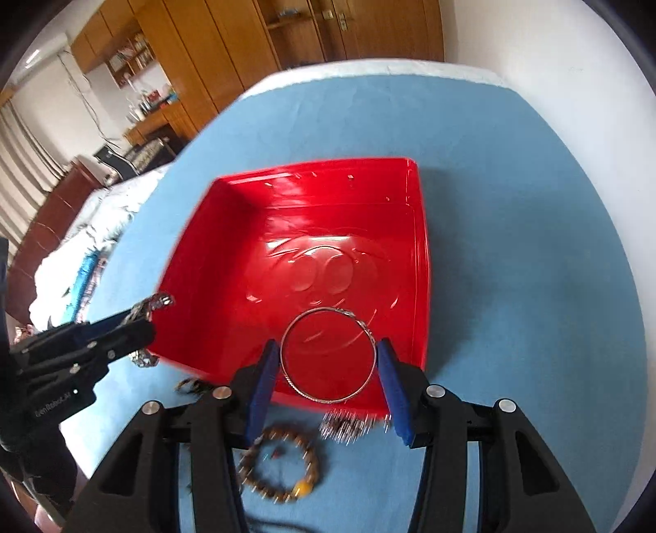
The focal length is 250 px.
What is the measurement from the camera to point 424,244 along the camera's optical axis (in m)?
0.181

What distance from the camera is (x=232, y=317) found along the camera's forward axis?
24.9 centimetres

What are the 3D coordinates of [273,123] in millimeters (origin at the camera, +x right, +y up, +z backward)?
(-123, 346, -471)

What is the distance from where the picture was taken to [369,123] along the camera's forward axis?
1.279ft

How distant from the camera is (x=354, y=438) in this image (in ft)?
0.559

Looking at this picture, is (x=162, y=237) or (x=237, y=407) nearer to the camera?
(x=237, y=407)

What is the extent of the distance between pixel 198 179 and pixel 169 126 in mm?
2440

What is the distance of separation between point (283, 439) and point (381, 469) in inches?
3.31

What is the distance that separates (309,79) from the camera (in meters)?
0.629

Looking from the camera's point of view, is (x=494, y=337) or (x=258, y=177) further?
(x=258, y=177)

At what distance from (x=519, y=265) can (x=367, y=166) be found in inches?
7.47

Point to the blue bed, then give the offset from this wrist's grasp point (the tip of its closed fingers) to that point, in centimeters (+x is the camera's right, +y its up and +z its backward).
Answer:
[533, 287], offset (20.5, 2.9, -6.4)

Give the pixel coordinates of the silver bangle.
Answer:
[328,355]

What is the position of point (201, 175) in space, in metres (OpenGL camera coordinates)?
(-0.253, 0.208, -0.425)

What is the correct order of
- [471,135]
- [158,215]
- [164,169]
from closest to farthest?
1. [471,135]
2. [158,215]
3. [164,169]

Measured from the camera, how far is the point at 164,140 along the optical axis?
166.3 centimetres

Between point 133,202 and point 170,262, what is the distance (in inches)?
51.40

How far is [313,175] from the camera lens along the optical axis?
0.259 meters

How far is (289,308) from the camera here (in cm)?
24.1
